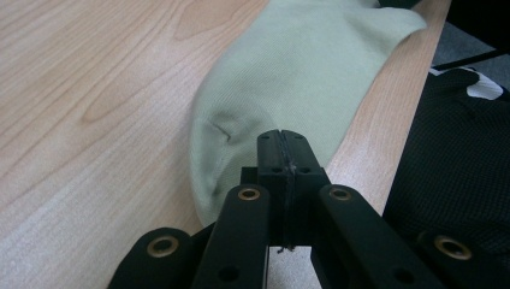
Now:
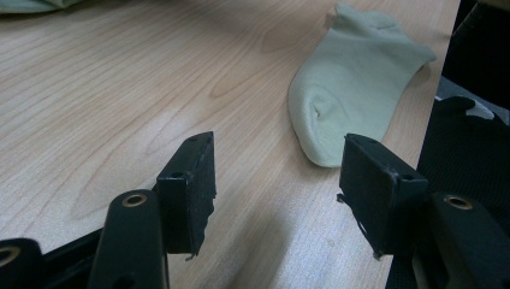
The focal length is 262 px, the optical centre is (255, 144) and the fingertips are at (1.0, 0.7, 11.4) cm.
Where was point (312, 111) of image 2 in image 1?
[213, 136]
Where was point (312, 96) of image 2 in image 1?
[210, 115]
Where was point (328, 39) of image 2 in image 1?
[270, 8]
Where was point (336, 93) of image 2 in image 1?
[261, 99]
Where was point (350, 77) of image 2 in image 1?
[291, 68]
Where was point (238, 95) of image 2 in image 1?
[127, 115]
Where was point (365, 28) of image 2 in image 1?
out of view
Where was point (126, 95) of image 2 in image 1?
out of view
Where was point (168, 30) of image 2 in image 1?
[30, 16]
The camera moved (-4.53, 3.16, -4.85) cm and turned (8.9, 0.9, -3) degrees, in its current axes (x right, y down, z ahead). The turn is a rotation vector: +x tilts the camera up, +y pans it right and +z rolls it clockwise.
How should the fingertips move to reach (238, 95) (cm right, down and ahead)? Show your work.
In image 1: (127, 115)
Lens distortion: small
Corrected for the turn = (127, 115) rotated by (-8.9, -0.9, 3) degrees = (123, 149)
Disparity in x = 123 - 238 = -115 px
Pixels from centre = 123 - 255 = -132 px
Depth = (focal length · move right - pixels from centre · move ahead) / disparity = (262 · (-4.53) - (-132) · (-4.85)) / (-115) = (-1186.86 - 640.2) / (-115) = -1827.06 / (-115) = 15.9 cm
Right of the camera = (x - centre x) · depth / focal length = (238 - 255) · 15.9 / 262 = -1.0 cm
Down from the camera = (y - centre y) · depth / focal length = (95 - 144) · 15.9 / 262 = -3.0 cm
From the fingertips = (right, down, depth) - fingertips = (-1.0, -3.0, 15.9) - (1.0, 0.7, 11.4) = (-2.0, -3.7, 4.5) cm
Between the fingers? no
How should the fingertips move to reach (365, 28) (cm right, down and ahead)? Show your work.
In image 1: out of view, so can't triangulate
Estimated depth ≈ 21.9 cm
Right of the camera = (x - centre x) · depth / focal length = (365 - 255) · 21.9 / 262 = 9.2 cm
Down from the camera = (y - centre y) · depth / focal length = (28 - 144) · 21.9 / 262 = -9.7 cm
From the fingertips = (right, down, depth) - fingertips = (9.2, -9.7, 21.9) - (1.0, 0.7, 11.4) = (8.2, -10.4, 10.5) cm
Between the fingers? no
